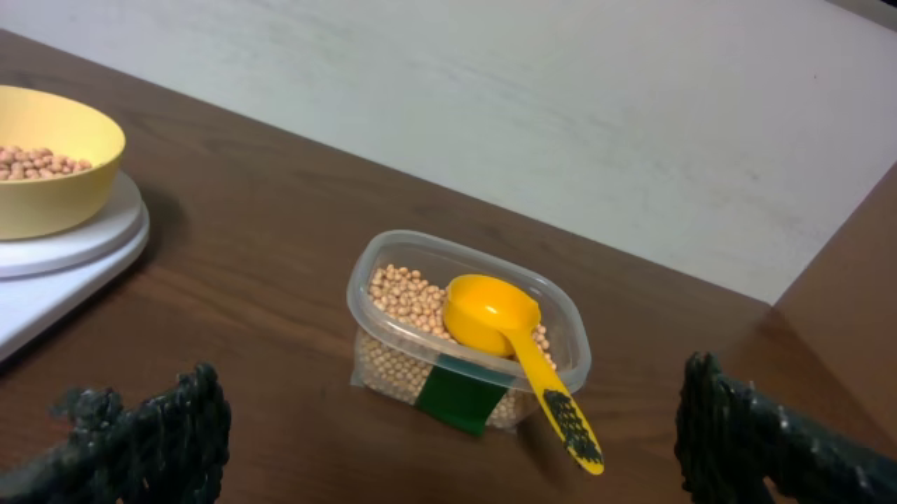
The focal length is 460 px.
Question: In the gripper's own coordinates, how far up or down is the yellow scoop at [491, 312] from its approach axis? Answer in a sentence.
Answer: The up/down offset of the yellow scoop at [491, 312] from the tool axis, in the tool frame, is 9.6 centimetres down.

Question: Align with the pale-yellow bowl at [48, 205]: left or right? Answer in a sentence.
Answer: With respect to the fingers, the pale-yellow bowl at [48, 205] is located on the left.

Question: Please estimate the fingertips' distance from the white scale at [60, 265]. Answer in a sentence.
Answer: Distance from the claw tips to the white scale at [60, 265] is estimated at 27.7 centimetres.

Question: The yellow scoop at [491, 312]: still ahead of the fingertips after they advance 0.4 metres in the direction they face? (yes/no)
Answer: no

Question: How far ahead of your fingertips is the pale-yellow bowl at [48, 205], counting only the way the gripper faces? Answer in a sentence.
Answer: Along where the gripper points, the separation between its tips and the pale-yellow bowl at [48, 205] is 15.5 centimetres.

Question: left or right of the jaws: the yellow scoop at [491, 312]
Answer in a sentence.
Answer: To grasp the yellow scoop at [491, 312], the jaws have to slide right.

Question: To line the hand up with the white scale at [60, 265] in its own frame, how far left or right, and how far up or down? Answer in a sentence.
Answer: To line the gripper up with the white scale at [60, 265] in its own frame, it should move 22.2 centimetres left and 4.5 centimetres down.

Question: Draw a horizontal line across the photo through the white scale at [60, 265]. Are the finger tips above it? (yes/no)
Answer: No.

